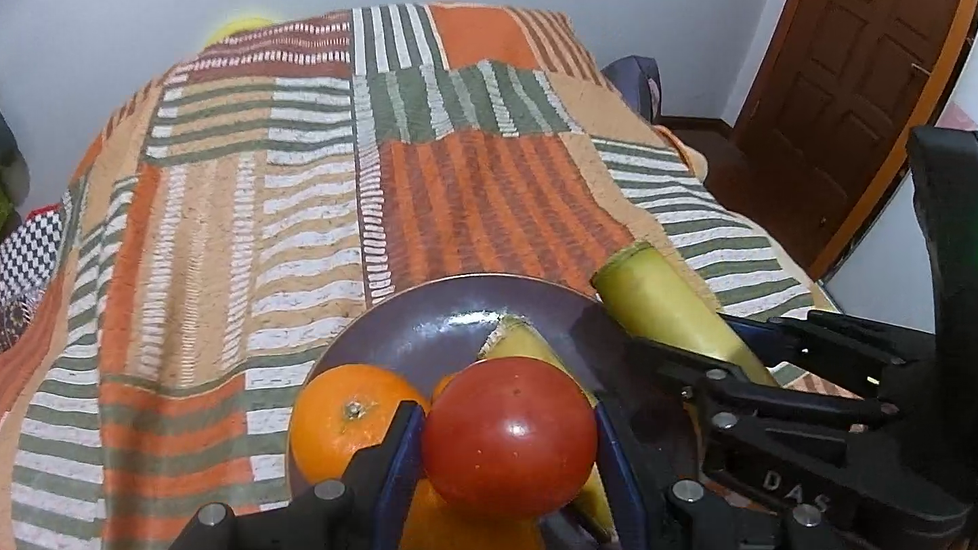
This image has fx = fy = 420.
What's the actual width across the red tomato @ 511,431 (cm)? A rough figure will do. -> ~5 cm
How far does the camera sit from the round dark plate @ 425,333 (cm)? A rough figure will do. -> ~22 cm
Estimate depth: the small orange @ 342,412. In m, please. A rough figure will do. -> ~0.15 m
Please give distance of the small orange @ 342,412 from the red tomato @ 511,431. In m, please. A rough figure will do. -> ~0.08 m
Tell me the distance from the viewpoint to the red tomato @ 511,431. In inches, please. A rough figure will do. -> ~4 in
